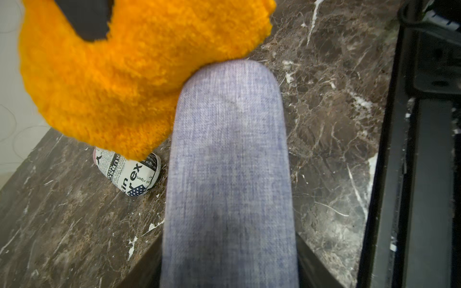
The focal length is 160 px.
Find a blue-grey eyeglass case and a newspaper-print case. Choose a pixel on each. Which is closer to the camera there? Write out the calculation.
Blue-grey eyeglass case: at (229, 174), depth ≈ 7.3 cm
Newspaper-print case: at (130, 177), depth ≈ 21.0 cm
Depths: 7.3 < 21.0
Answer: blue-grey eyeglass case
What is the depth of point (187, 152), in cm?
8.0
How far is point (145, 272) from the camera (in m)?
0.063
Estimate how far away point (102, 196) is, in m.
0.263
